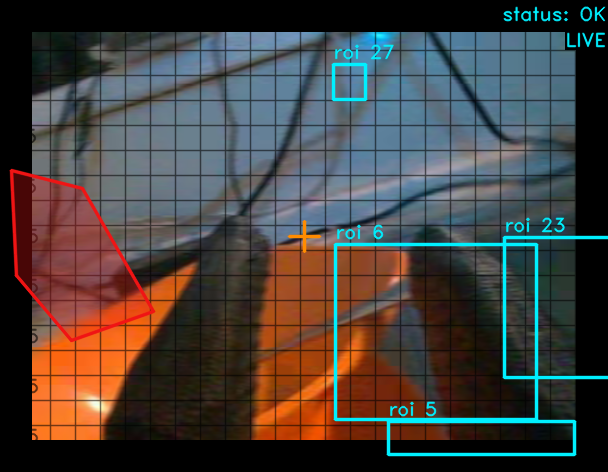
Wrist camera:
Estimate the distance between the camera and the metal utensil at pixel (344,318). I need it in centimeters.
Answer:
I'd estimate 18.6 cm.
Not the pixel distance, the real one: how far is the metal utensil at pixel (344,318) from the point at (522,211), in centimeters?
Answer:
Approximately 30.8 cm.
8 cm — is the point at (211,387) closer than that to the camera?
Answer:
Yes
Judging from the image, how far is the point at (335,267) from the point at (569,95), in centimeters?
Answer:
Somewhere around 36.6 cm.
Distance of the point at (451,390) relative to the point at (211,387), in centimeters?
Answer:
Around 3.9 cm.
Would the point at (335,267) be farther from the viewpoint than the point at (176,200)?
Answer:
No
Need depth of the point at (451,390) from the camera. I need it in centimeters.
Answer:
Roughly 7.6 cm from the viewpoint.
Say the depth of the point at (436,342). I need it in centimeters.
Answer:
I'd say 8.5 cm.
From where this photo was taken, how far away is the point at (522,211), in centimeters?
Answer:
Approximately 42.8 cm.
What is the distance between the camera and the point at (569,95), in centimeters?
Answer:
The point at (569,95) sits about 47.2 cm away.
